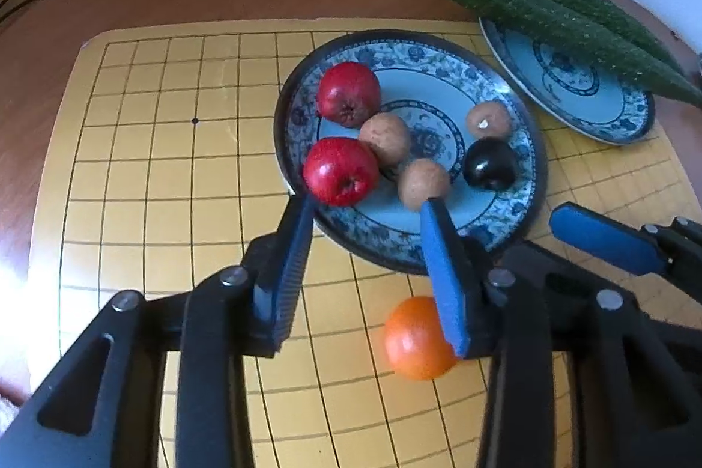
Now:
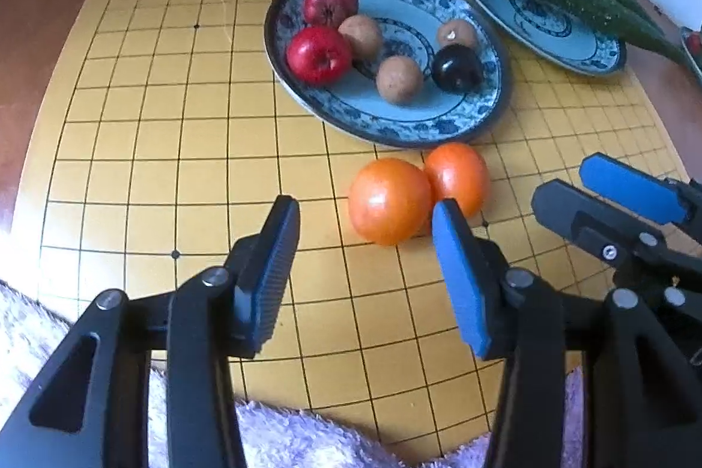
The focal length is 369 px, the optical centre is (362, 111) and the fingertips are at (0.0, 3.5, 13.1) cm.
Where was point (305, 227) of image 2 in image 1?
[333, 357]
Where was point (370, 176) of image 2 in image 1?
[404, 319]
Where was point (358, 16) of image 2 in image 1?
[383, 117]
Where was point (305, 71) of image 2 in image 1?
[327, 196]
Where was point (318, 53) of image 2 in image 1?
[341, 176]
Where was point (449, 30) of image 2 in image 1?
[481, 118]
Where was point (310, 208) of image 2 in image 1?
[338, 340]
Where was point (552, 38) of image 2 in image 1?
[581, 98]
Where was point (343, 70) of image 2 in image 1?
[369, 189]
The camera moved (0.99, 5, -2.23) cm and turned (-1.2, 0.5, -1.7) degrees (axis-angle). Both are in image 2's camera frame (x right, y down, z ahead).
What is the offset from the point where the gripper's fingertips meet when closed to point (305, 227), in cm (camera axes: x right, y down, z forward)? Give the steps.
In image 1: (333, 357)
Lens distortion: too large to triangulate
Depth: about 15.0 cm
Right of the camera: about -2.4 cm
Down from the camera: about 4.9 cm
Offset = (right, down, depth) - fingertips = (-2.4, 4.9, 15.0) - (0.0, 3.5, 13.1) = (-2.4, 1.4, 1.9) cm
Would closing now pinch that exact spot? no
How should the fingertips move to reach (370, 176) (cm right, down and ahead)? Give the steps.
In image 1: (404, 319)
Lens distortion: too large to triangulate
Depth: about 14.0 cm
Right of the camera = (x - centre x) * depth / focal length = (370 - 362) * 14.0 / 369 = 0.3 cm
Down from the camera = (y - centre y) * depth / focal length = (176 - 111) * 14.0 / 369 = 2.5 cm
Offset = (right, down, depth) - fingertips = (0.3, 2.5, 14.0) - (0.0, 3.5, 13.1) = (0.3, -1.0, 0.9) cm
Would closing now pinch that exact spot? maybe
